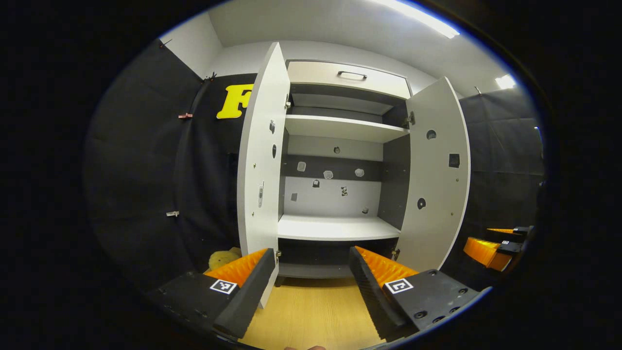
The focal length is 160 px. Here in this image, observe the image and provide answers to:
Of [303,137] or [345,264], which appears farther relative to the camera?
[303,137]

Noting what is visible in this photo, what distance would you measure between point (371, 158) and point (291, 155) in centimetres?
42.2

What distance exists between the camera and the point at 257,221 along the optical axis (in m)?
0.302

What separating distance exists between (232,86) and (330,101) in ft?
2.410

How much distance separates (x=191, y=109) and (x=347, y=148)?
3.556ft

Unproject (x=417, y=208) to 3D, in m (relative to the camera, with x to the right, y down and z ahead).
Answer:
(0.362, 0.118, 0.423)

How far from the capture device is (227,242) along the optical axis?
0.849 meters

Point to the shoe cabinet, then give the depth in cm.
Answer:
(340, 160), 78.0 cm

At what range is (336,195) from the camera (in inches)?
30.90

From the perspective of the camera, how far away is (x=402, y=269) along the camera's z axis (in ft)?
0.274

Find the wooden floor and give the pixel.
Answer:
(311,311)

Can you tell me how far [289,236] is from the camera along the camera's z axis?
1.625 ft

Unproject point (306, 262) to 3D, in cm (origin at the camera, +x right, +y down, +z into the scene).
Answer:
(-1.4, 43.9, 61.3)

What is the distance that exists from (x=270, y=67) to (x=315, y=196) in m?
0.661

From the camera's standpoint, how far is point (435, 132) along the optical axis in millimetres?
334

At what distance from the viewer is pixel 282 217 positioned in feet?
2.310

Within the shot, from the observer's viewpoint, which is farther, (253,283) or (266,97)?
(266,97)

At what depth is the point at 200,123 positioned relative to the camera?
787mm

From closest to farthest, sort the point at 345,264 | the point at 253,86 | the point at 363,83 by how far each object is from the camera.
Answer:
the point at 253,86
the point at 363,83
the point at 345,264
